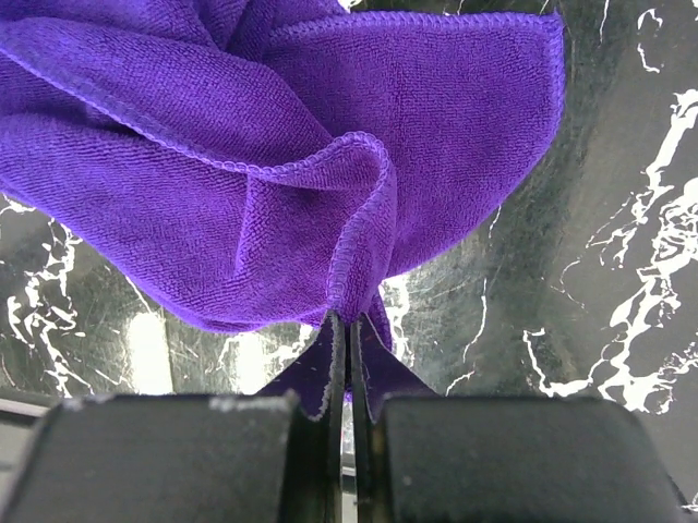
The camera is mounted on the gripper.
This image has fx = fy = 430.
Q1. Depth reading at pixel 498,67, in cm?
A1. 16.3

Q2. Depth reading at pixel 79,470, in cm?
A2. 3.1

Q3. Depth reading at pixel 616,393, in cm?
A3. 23.7

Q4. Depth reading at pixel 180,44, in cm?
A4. 13.3

